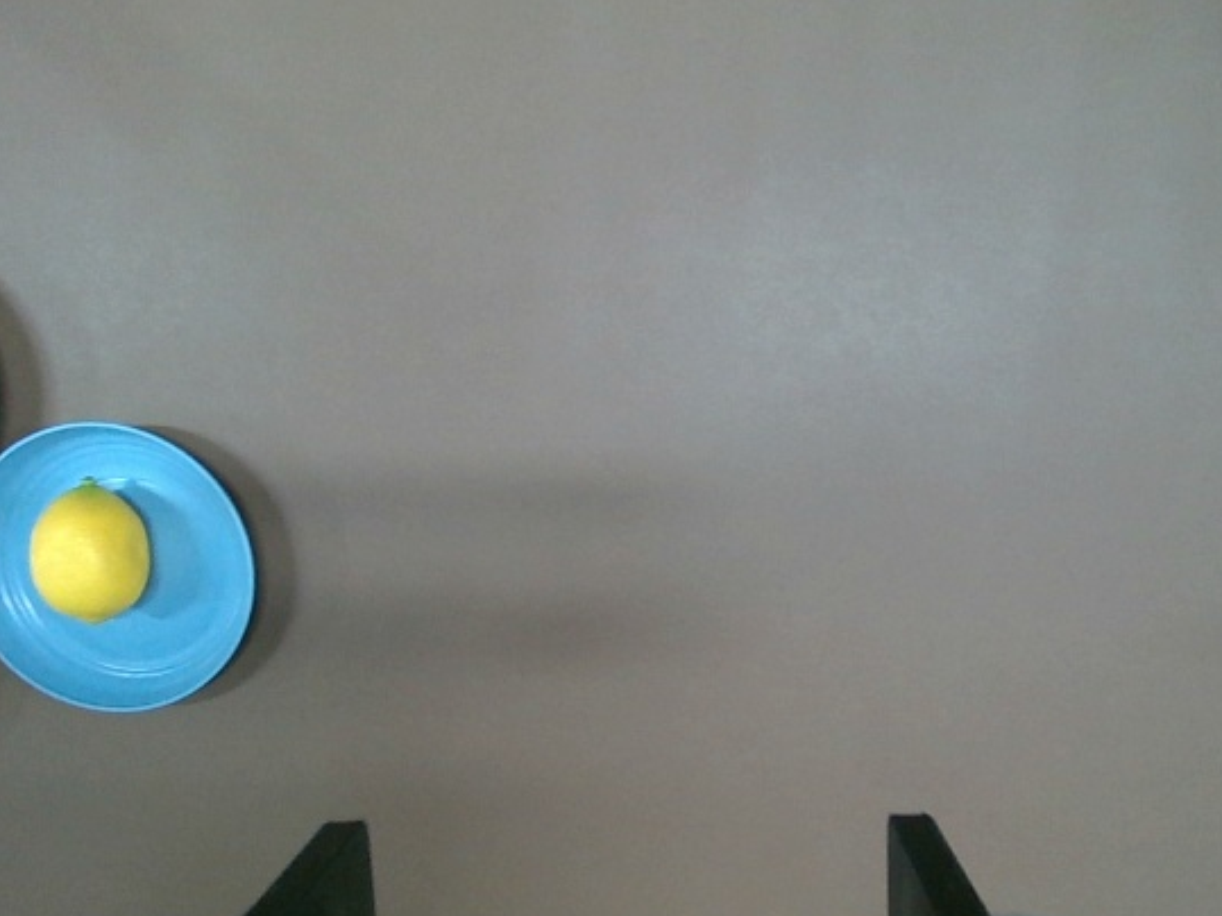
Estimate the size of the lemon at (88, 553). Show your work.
True size ≈ 8.1 cm
Endpoints: (53, 501), (126, 610)
Size in pixels = sqrt((126 - 53)^2 + (610 - 501)^2) = 131 px
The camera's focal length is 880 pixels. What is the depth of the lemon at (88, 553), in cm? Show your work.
Distance = focal length * true size / size in pixels = 880 * 8.1 / 131 = 54.4 cm
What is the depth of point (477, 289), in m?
0.58
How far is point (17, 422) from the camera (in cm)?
59.3
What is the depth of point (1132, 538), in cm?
59.5
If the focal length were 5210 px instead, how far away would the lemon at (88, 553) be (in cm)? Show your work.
Distance = focal length * true size / size in pixels = 5210 * 8.1 / 131 = 322.1 cm
